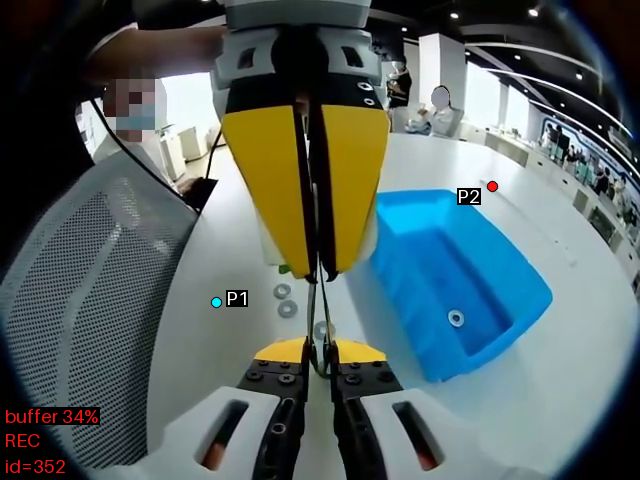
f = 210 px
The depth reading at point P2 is 13.9 inches.
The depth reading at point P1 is 6.5 inches.
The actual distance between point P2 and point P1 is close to 21.5 inches.
